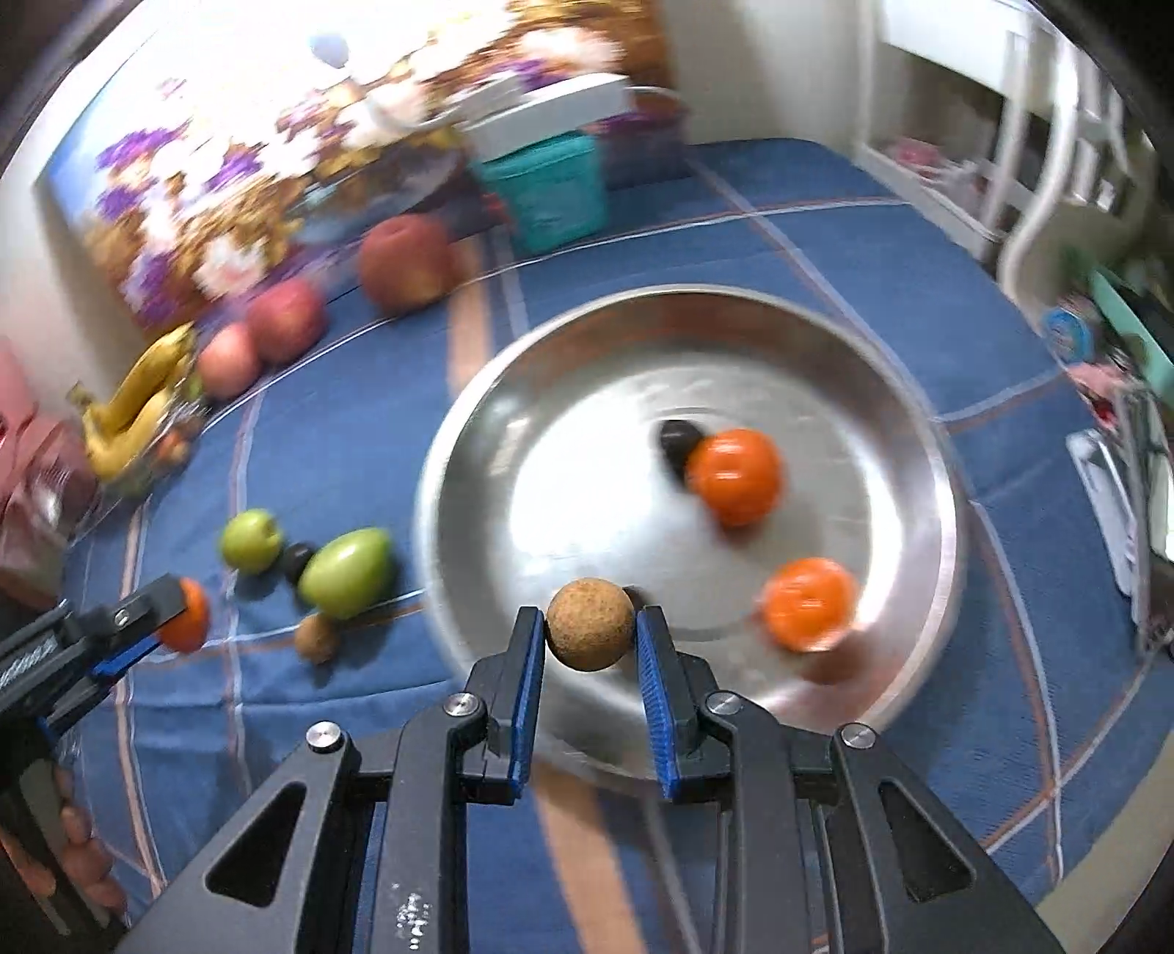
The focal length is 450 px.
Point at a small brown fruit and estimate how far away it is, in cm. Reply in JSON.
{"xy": [588, 617], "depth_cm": 11.5}
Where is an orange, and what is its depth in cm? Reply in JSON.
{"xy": [808, 601], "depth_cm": 14.3}
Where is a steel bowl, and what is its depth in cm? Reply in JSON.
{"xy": [548, 481], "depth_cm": 21.6}
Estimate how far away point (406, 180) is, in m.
0.28
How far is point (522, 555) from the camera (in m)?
0.20
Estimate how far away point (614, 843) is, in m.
0.14
